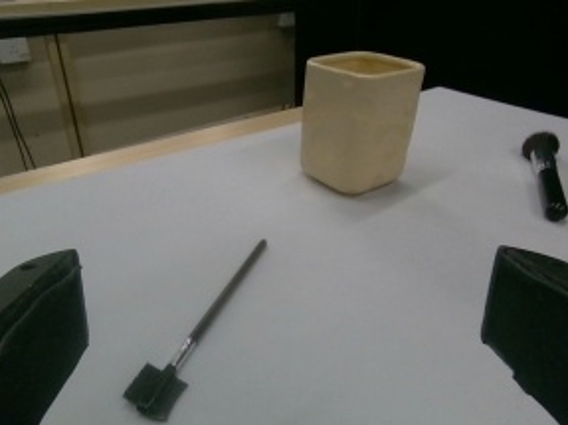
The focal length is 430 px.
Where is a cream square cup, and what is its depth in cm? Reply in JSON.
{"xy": [361, 119], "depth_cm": 34.8}
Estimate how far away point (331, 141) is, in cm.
37.4
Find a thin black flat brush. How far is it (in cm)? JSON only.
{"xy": [204, 327], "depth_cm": 25.8}
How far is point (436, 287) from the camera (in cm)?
29.0
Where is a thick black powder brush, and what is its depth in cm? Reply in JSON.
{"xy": [545, 176], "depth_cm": 39.7}
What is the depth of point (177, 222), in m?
0.359
